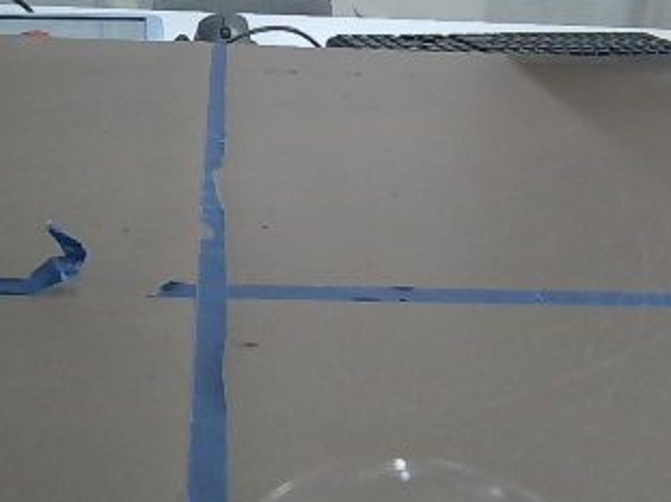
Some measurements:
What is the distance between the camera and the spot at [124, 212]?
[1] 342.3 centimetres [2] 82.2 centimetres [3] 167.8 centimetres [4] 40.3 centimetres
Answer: 4
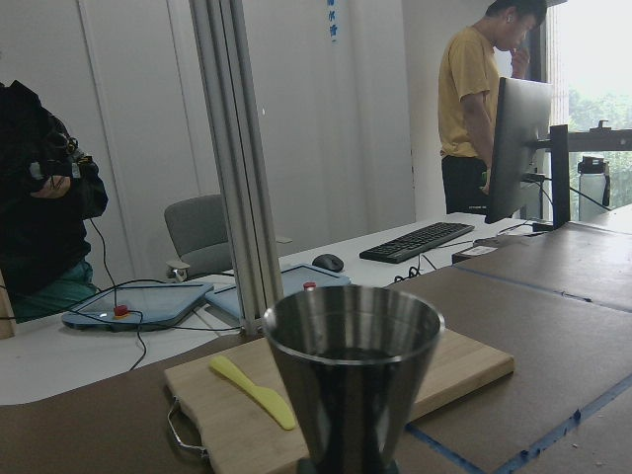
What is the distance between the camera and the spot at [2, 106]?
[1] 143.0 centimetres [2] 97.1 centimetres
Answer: 2
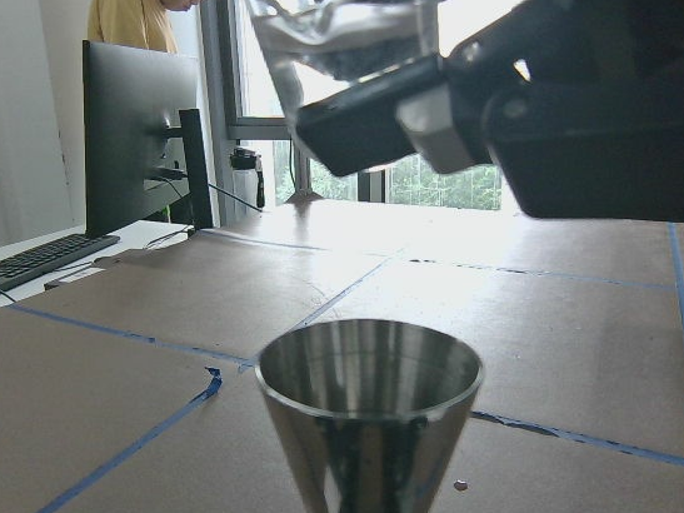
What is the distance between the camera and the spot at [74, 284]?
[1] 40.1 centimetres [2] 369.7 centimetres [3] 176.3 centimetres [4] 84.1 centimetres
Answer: 4
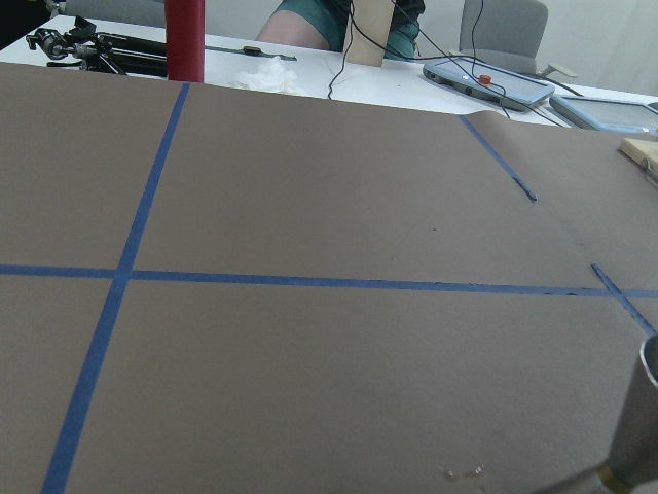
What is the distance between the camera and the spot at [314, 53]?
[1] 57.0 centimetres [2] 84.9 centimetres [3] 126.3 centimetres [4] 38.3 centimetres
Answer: 3
